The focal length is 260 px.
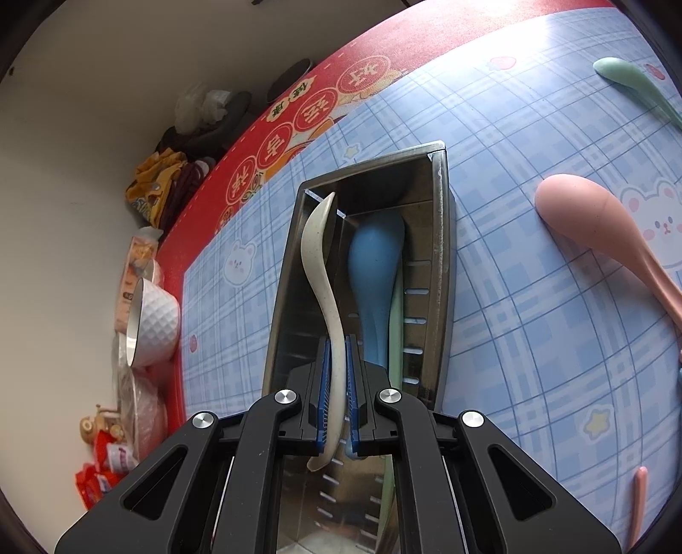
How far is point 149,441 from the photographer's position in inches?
11.05

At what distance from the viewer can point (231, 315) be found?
0.836ft

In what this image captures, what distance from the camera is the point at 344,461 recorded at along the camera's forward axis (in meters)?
0.136

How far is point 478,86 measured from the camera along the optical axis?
13.6 cm

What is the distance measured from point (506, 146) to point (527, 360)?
121 mm

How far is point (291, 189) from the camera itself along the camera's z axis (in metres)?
0.242

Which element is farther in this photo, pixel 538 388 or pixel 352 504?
pixel 352 504

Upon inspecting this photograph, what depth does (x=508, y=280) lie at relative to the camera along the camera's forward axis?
10.8 cm

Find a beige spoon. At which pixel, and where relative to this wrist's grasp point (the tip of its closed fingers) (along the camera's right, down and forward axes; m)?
(318,247), offset (-0.010, -0.054, -0.004)

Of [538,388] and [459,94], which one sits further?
[459,94]

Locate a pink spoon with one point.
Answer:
(597, 230)

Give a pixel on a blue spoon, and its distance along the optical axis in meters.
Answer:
(375,264), 0.139 meters

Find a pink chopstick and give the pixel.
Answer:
[637,507]

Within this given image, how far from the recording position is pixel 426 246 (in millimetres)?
140

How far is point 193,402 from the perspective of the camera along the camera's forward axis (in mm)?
279

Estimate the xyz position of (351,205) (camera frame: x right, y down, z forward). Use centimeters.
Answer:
(1.0, -5.1, 16.6)

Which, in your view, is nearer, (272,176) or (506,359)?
(506,359)

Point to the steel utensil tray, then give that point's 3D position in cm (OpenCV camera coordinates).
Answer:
(441, 239), at (4.0, -1.7, 9.5)

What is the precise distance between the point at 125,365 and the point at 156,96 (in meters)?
1.080

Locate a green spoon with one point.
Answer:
(635, 85)

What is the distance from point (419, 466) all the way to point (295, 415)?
4.0cm

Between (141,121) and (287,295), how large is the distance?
1.281 m

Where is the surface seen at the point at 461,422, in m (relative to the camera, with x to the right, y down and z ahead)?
(0.036, 0.039, 0.061)
